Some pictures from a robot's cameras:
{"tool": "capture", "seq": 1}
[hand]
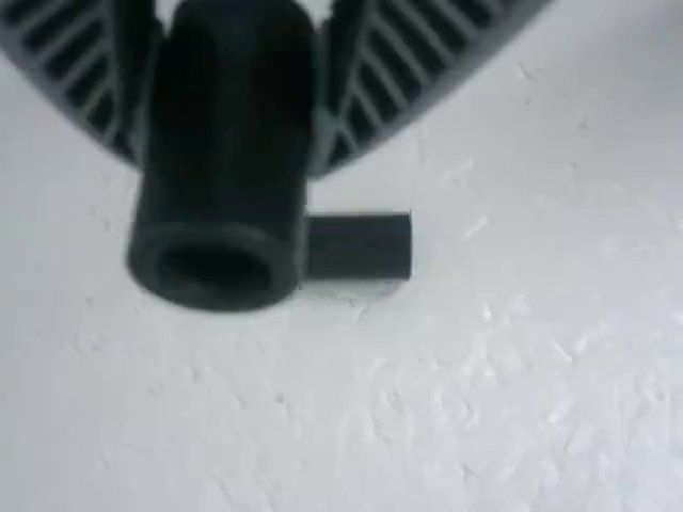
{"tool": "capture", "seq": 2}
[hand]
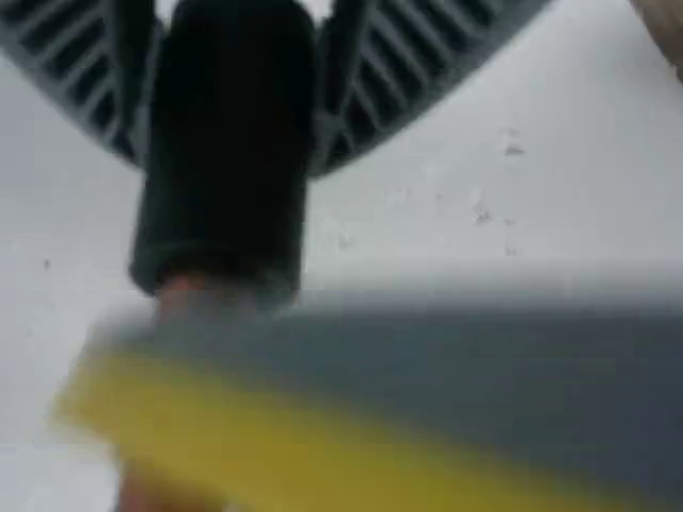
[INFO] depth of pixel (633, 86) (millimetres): 275
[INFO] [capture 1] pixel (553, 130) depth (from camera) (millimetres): 256
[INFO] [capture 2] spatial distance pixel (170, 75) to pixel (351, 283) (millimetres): 194
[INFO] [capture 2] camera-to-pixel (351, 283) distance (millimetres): 248
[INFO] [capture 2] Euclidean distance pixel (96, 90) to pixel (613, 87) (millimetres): 297
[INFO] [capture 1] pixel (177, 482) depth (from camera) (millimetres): 281
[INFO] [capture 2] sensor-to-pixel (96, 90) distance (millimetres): 59
